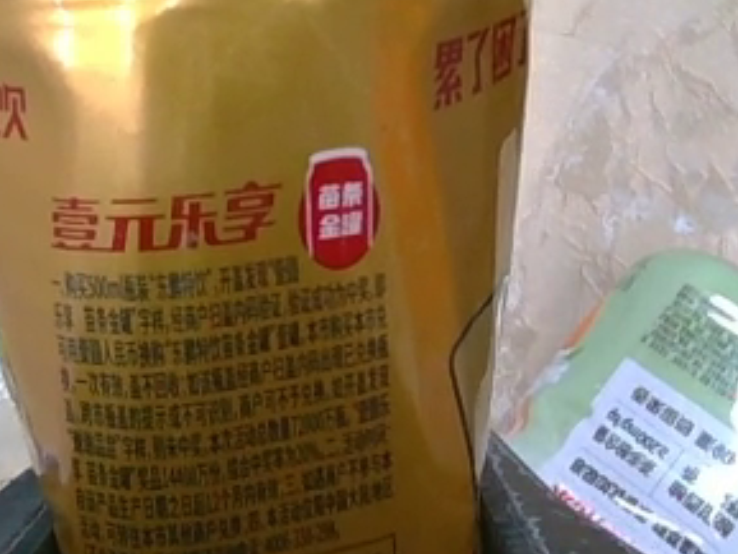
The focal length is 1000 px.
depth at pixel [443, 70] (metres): 0.08
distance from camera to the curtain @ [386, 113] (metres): not in this picture
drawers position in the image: can't see any drawers
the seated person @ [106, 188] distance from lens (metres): not found
